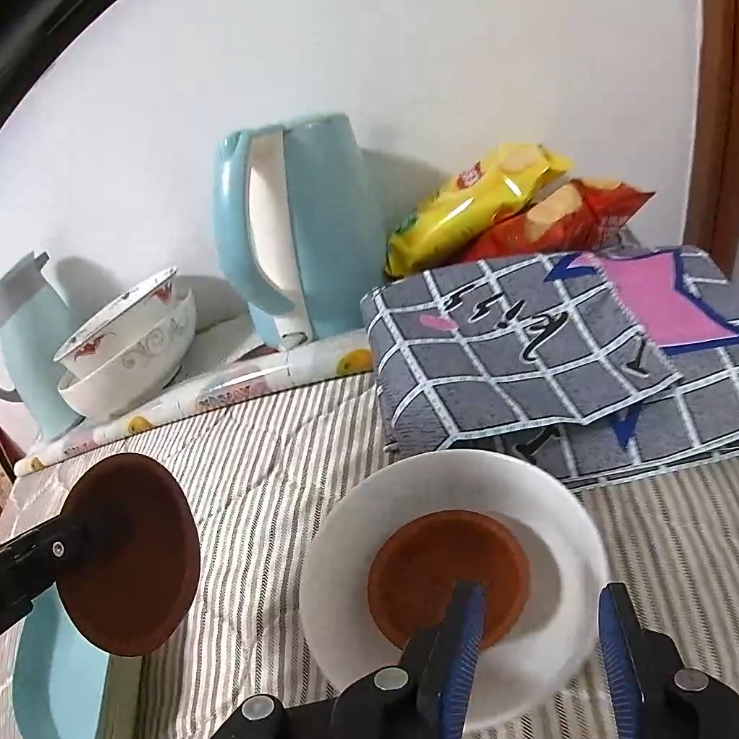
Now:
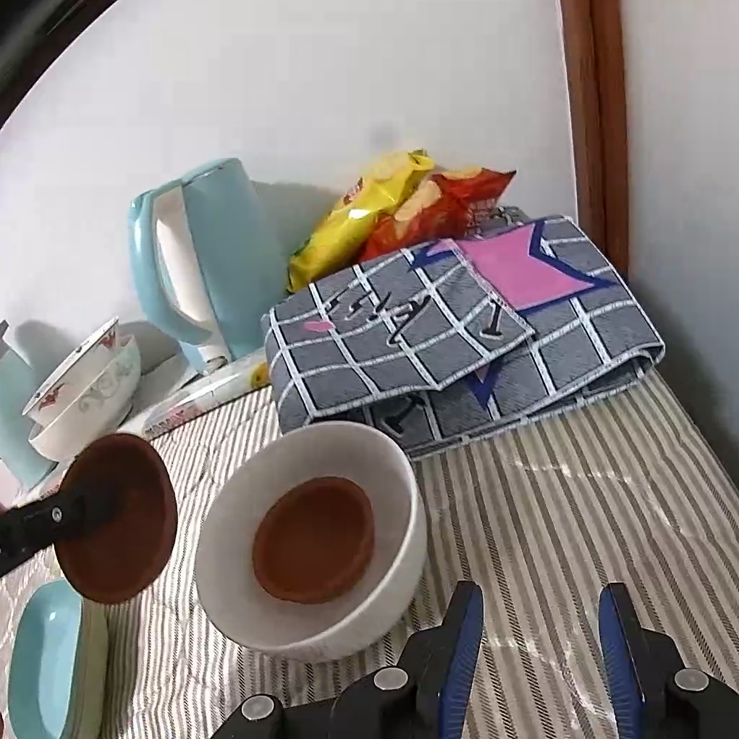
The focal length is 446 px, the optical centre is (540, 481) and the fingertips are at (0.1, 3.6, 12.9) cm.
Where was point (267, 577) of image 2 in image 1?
[383, 616]
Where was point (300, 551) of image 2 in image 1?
[423, 591]
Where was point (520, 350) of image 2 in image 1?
[663, 393]
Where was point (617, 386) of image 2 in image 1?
out of view
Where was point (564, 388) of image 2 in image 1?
[709, 443]
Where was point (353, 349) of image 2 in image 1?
[484, 359]
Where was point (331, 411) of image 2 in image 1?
[476, 435]
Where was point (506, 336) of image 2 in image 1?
[652, 376]
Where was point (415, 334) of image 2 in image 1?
[551, 354]
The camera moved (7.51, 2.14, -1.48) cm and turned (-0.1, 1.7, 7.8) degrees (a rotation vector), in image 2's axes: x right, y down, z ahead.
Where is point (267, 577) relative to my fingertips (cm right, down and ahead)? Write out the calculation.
In image 1: (383, 616)
Lens distortion: too large to triangulate
Depth by eye ≈ 18.8 cm
Right of the camera ≈ -13.6 cm
Down from the camera ≈ 4.8 cm
Offset = (right, down, depth) - fingertips = (-13.6, 4.8, 18.8) - (0.1, 3.6, 12.9) = (-13.7, 1.2, 5.9) cm
Between the fingers? no
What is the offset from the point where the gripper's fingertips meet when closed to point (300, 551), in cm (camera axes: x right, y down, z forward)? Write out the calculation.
In image 1: (423, 591)
Lens distortion: too large to triangulate
Depth by eye ≈ 19.9 cm
Right of the camera ≈ -12.1 cm
Down from the camera ≈ 3.5 cm
Offset = (right, down, depth) - fingertips = (-12.1, 3.5, 19.9) - (0.1, 3.6, 12.9) = (-12.2, -0.1, 7.0) cm
Between the fingers? no
